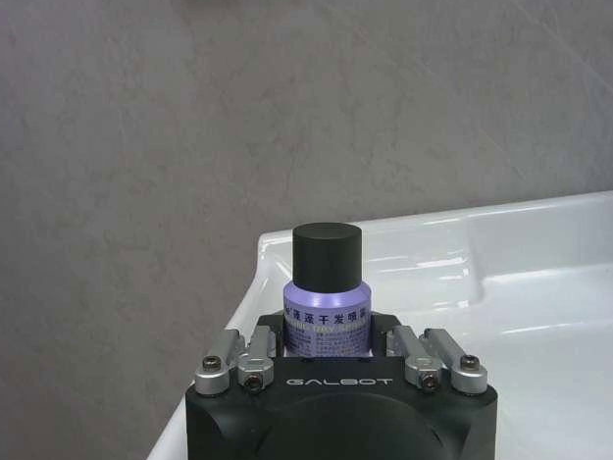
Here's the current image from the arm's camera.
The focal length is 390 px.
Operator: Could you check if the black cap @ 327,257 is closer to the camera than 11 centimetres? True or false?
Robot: false
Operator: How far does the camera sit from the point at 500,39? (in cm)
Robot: 36.9 centimetres.
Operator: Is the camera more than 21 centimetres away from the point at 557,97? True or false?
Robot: true
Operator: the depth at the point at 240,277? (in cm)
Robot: Its depth is about 46.9 centimetres.
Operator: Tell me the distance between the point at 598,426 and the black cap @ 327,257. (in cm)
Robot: Best guess: 25.4 centimetres.
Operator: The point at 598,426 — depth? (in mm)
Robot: About 271 millimetres from the camera.
